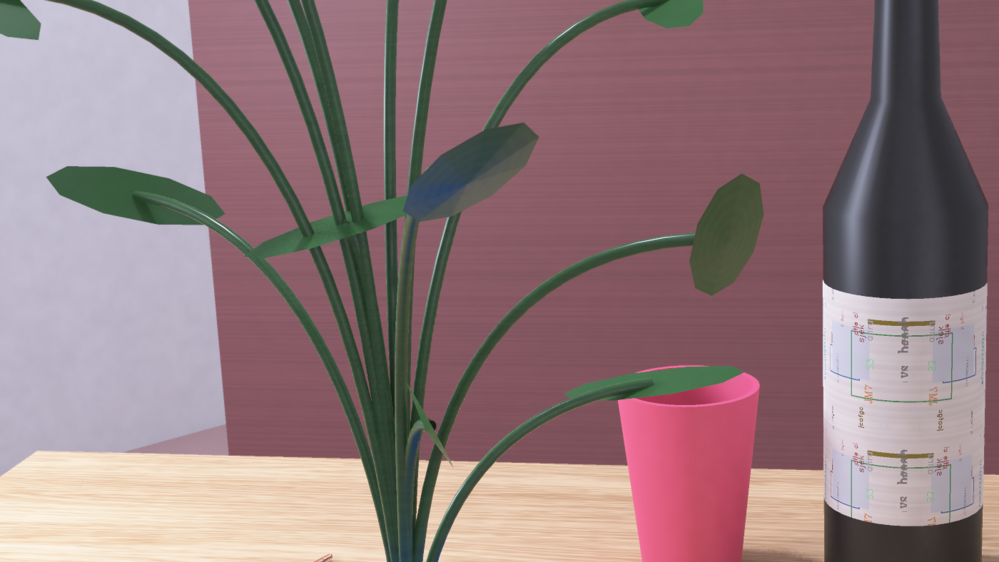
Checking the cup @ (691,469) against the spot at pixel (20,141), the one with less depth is the cup @ (691,469).
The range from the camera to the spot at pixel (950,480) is 78.0cm.
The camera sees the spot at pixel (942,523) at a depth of 78.4cm.
